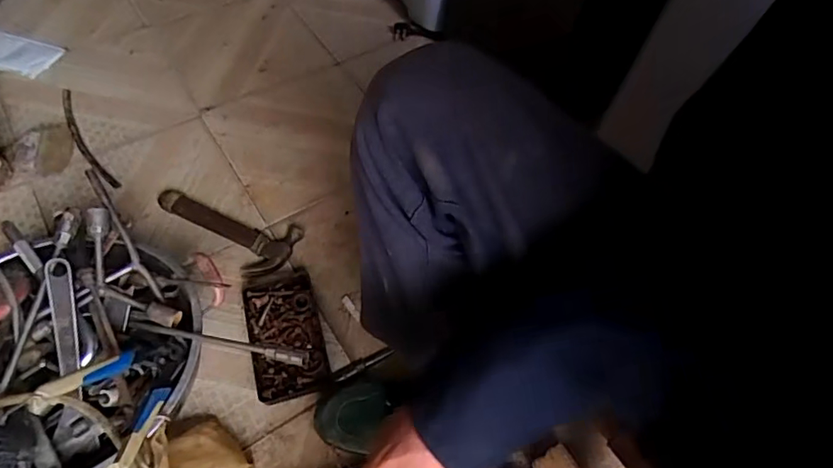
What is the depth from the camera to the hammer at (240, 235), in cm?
81.8
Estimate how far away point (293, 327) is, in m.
0.73
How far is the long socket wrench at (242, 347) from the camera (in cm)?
60.9
